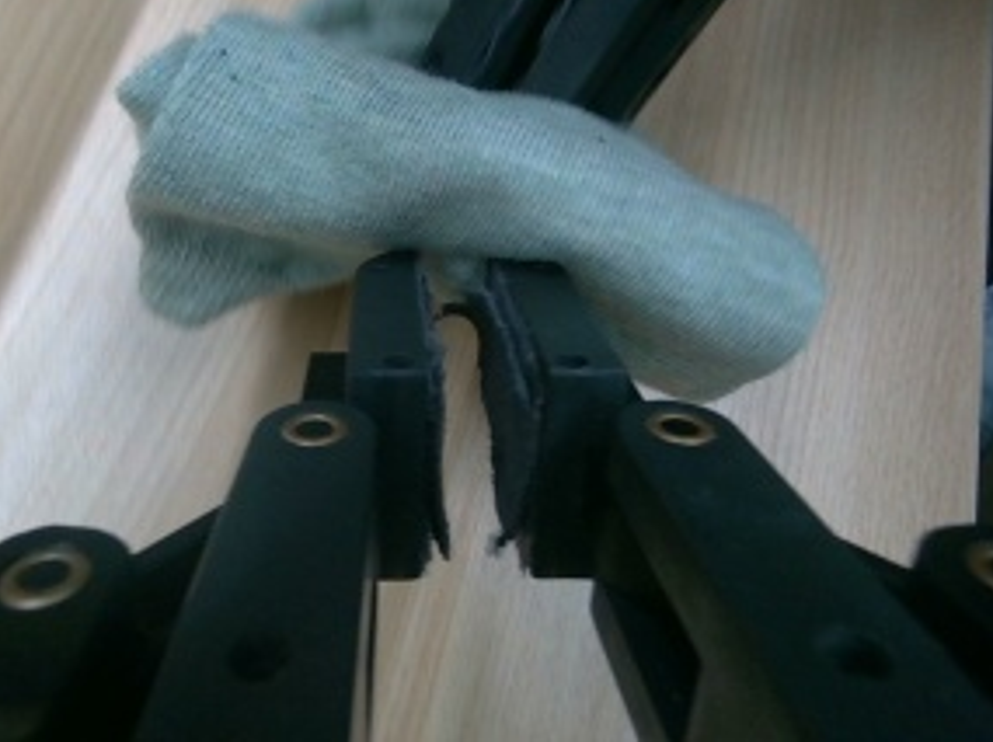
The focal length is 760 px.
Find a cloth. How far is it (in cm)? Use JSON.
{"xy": [325, 158], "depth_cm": 8.8}
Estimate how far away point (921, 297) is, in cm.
14.1
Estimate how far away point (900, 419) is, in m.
0.133
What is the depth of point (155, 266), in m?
0.103
